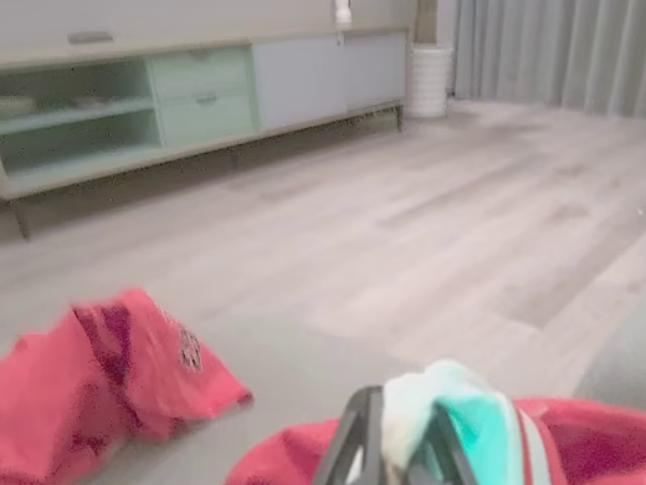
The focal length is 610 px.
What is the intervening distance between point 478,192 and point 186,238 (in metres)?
1.069

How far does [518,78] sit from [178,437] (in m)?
3.972

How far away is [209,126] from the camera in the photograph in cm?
244.8

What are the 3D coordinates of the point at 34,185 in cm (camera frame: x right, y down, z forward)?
(-87.2, -16.2, 200.7)

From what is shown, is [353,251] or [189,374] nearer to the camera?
[189,374]

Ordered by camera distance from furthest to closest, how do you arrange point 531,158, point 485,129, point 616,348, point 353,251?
point 485,129 > point 531,158 > point 353,251 > point 616,348

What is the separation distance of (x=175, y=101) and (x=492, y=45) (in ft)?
8.114

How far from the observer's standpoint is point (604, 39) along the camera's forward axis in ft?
11.753

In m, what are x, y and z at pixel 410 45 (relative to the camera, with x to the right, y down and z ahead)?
(0.450, -0.981, 3.279)

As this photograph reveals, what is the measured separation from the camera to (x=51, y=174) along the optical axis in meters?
2.052

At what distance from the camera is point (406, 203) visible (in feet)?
7.233

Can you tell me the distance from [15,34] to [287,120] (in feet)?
3.278

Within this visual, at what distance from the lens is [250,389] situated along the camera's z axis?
1.698 feet

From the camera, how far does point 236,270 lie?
1.721 metres

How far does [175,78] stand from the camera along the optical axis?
2292 millimetres

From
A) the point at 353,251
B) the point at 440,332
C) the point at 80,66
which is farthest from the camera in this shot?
the point at 80,66

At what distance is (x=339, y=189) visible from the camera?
7.920 ft

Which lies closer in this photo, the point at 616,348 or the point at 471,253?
the point at 616,348

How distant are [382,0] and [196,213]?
198.6cm

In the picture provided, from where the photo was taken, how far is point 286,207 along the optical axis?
223.4cm

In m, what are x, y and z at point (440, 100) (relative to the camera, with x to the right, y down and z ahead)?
(0.676, -0.802, 3.638)

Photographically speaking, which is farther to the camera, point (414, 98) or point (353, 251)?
point (414, 98)

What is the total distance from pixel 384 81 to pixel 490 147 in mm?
614
